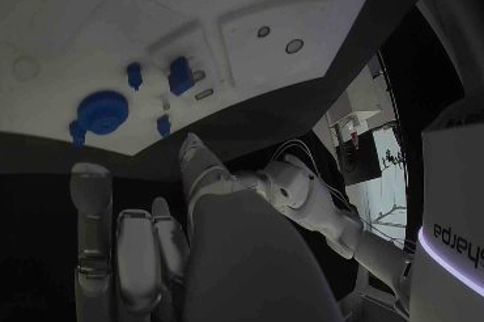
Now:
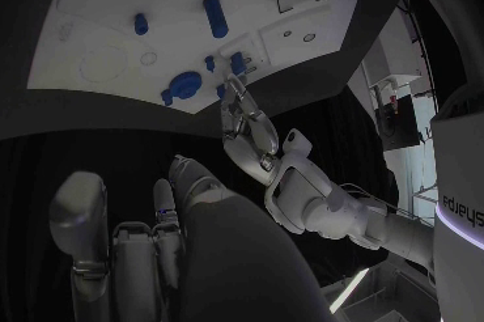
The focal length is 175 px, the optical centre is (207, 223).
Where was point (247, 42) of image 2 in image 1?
[198, 39]
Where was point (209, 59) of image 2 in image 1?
[134, 69]
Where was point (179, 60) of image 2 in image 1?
[82, 70]
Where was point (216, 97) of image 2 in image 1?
[157, 135]
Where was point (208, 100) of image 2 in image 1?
[146, 138]
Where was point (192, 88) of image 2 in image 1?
[113, 118]
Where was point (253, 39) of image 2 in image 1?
[207, 36]
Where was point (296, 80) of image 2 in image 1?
[263, 115]
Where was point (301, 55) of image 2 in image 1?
[277, 77]
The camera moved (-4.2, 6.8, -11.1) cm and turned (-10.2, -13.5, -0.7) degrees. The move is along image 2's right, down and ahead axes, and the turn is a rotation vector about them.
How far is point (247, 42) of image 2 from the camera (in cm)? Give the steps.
Match in image 1: (198, 39)
Lens distortion: too large to triangulate
Depth by eye ≈ 20.6 cm
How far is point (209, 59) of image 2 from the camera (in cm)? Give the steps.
Match in image 1: (134, 69)
Lens distortion: too large to triangulate
Depth by eye ≈ 23.4 cm
